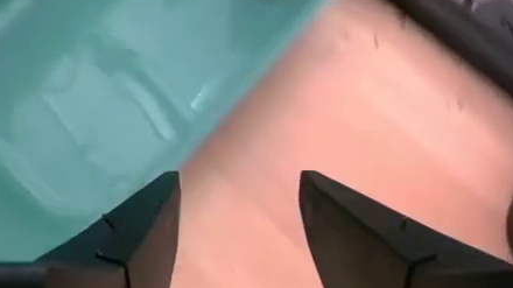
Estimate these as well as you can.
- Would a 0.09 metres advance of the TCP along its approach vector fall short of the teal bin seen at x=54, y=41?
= Yep.
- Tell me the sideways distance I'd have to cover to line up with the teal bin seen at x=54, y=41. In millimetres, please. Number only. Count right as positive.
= -107
